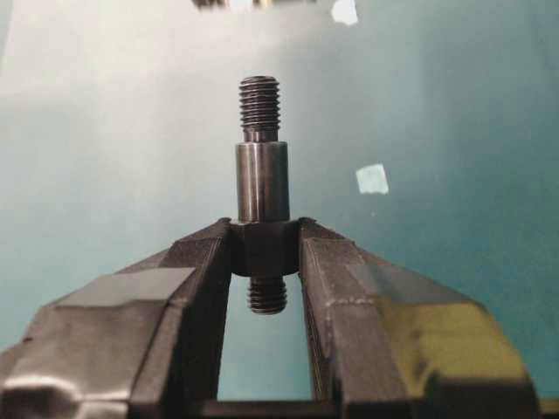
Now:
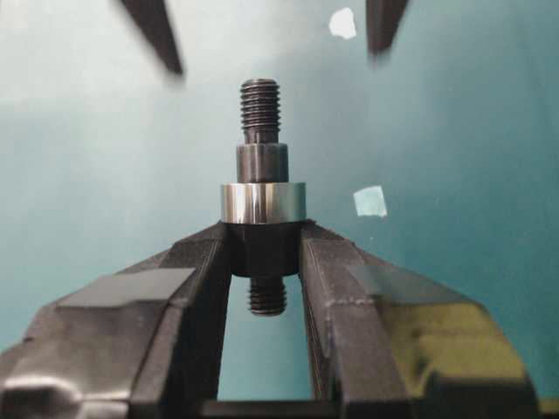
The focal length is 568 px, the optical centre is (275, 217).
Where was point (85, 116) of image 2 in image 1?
[95, 102]
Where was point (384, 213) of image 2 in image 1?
[386, 190]
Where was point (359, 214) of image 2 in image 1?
[361, 191]
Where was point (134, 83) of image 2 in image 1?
[143, 70]
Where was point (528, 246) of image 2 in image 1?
[526, 220]
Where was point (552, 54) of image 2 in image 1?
[549, 36]
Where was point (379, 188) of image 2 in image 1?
[380, 166]
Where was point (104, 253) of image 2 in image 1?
[114, 232]
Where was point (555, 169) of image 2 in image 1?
[551, 147]
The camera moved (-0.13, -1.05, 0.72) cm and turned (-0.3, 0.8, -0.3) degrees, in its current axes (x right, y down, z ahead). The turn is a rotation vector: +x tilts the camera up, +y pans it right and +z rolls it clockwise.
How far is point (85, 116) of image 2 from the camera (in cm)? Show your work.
Same point in image 1: (95, 102)
Lens distortion: small
Corrected for the turn = (95, 102) rotated by (0.3, -0.8, 0.3) degrees = (87, 97)
Disparity in y = 97 - 116 = -19 px
Pixels from centre = 97 - 217 = -120 px
Depth = (focal length · move down - pixels from centre · move ahead) / disparity = (568 · (-1.05) - (-120) · 0.72) / (-19) = (-596.4 - (-86.4)) / (-19) = -510 / (-19) = 26.8 cm
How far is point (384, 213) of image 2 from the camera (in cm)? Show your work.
Same point in image 1: (386, 190)
Lens distortion: small
Corrected for the turn = (386, 190) rotated by (0.3, -0.8, 0.3) degrees = (378, 188)
Disparity in y = 188 - 213 = -25 px
Pixels from centre = 188 - 217 = -29 px
Depth = (focal length · move down - pixels from centre · move ahead) / disparity = (568 · (-1.05) - (-29) · 0.72) / (-25) = (-596.4 - (-20.88)) / (-25) = -575.52 / (-25) = 23.0 cm
